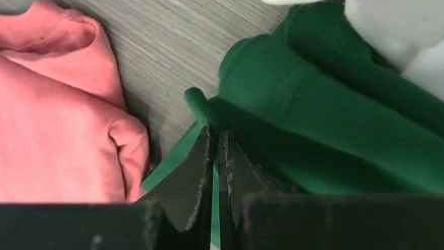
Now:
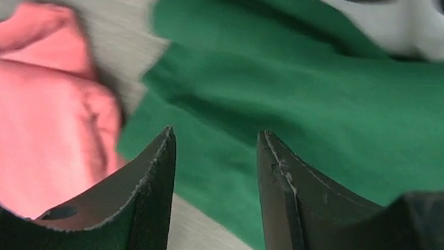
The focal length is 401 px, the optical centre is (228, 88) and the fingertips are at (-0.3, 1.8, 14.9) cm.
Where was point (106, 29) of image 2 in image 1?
[141, 51]
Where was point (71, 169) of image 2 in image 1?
[88, 193]
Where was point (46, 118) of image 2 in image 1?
[61, 138]
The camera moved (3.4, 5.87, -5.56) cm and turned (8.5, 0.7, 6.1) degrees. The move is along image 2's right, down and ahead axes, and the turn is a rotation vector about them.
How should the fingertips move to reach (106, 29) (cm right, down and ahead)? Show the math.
Match in image 1: (141, 51)
Lens distortion: small
Without the rotation = (141, 51) rotated by (-8.5, -0.7, -6.1) degrees = (136, 120)
Parallax in y = 120 - 29 = 91 px
Pixels from centre = 120 - 88 = 32 px
Depth = (focal length · move down - pixels from centre · move ahead) / parallax = (401 · 5.87 - 32 · (-5.56)) / 91 = (2353.87 - (-177.92)) / 91 = 2531.79 / 91 = 27.8 cm
Right of the camera = (x - centre x) · depth / focal length = (106 - 228) · 27.8 / 401 = -8.5 cm
Down from the camera = (y - centre y) · depth / focal length = (29 - 88) · 27.8 / 401 = -4.1 cm
Offset = (right, down, depth) - fingertips = (-8.5, -4.1, 27.8) - (-0.3, 1.8, 14.9) = (-8.2, -5.9, 12.9) cm
Between the fingers? no
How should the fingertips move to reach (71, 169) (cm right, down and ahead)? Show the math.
Match in image 1: (88, 193)
Lens distortion: small
Without the rotation = (88, 193) rotated by (-8.5, -0.7, -6.1) degrees = (91, 276)
Parallax in y = 276 - 169 = 107 px
Pixels from centre = 276 - 88 = 188 px
Depth = (focal length · move down - pixels from centre · move ahead) / parallax = (401 · 5.87 - 188 · (-5.56)) / 107 = (2353.87 - (-1045.28)) / 107 = 3399.15 / 107 = 31.8 cm
Right of the camera = (x - centre x) · depth / focal length = (71 - 228) · 31.8 / 401 = -12.5 cm
Down from the camera = (y - centre y) · depth / focal length = (169 - 88) · 31.8 / 401 = 6.4 cm
Offset = (right, down, depth) - fingertips = (-12.5, 6.4, 31.8) - (-0.3, 1.8, 14.9) = (-12.2, 4.6, 16.9) cm
Between the fingers? no
